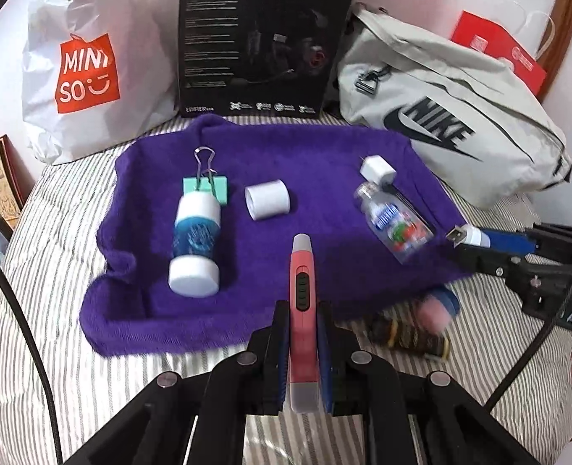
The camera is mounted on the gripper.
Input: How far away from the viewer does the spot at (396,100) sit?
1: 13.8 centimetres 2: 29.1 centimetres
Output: 2: 29.1 centimetres
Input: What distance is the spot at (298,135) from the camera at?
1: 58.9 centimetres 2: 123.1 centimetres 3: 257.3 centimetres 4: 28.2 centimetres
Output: 4: 28.2 centimetres
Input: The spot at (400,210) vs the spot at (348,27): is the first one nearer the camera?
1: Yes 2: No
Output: 1: Yes
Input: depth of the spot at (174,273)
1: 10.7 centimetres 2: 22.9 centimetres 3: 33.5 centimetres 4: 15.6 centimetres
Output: 4: 15.6 centimetres
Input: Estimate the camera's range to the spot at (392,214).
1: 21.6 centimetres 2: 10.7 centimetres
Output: 1: 21.6 centimetres
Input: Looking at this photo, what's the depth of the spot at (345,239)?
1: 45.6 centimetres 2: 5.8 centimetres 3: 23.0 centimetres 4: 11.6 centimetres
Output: 3: 23.0 centimetres
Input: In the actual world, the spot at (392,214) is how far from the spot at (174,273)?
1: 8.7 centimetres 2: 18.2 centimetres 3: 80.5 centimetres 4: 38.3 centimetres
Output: 2: 18.2 centimetres
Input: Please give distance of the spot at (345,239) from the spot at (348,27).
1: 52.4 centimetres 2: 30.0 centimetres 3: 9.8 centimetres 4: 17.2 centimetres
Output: 2: 30.0 centimetres
